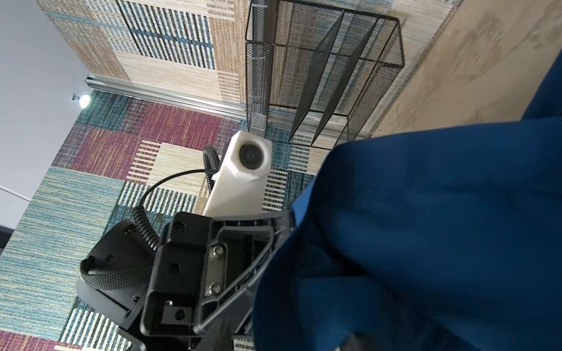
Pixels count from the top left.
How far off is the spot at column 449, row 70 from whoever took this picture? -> 49.2 centimeters
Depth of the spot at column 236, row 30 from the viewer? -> 66.8 centimeters
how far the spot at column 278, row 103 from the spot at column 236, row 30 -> 24.1 centimeters
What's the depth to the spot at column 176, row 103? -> 91.5 centimeters
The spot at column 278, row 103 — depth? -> 85.1 centimeters
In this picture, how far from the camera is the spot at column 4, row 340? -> 62.6 centimeters
